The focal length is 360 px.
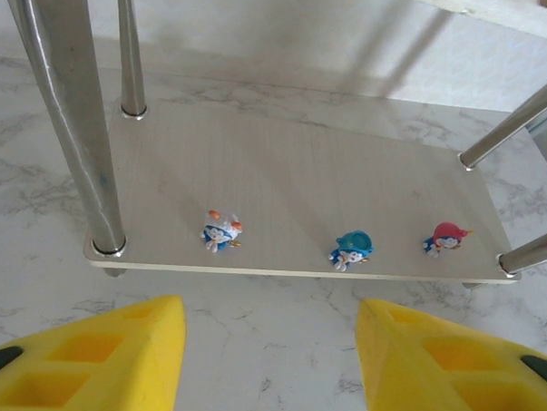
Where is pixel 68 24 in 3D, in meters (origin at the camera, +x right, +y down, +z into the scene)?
(-0.078, -0.069, 0.133)

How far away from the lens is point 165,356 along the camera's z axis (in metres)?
0.08

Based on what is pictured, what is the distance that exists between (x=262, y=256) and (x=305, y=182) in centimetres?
10.9

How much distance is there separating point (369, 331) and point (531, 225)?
0.66 meters

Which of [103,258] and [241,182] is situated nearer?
[103,258]

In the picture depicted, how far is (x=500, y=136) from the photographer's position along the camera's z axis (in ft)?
1.52

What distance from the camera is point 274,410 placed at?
34.8cm

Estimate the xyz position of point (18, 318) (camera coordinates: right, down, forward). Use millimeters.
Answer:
(-235, 105, 321)

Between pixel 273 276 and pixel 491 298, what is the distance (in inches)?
12.59

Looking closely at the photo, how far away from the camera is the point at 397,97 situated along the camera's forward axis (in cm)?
65.4

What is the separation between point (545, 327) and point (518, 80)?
446mm

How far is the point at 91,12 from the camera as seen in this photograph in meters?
0.42

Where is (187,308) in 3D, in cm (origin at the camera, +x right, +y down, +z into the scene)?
(-9.0, 10.8, 37.0)

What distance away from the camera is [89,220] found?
0.26m

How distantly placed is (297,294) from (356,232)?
0.12 m

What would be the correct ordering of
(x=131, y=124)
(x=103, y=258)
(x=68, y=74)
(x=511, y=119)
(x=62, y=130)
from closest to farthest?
1. (x=68, y=74)
2. (x=62, y=130)
3. (x=103, y=258)
4. (x=131, y=124)
5. (x=511, y=119)

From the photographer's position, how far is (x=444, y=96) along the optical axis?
67.2 cm

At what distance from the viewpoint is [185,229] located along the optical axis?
0.34 m

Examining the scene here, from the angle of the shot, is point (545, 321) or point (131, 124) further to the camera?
point (545, 321)

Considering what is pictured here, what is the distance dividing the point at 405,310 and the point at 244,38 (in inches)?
19.10

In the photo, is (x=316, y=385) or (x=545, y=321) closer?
(x=316, y=385)

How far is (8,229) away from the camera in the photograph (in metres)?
0.35

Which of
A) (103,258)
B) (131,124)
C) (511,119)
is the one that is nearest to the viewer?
(103,258)
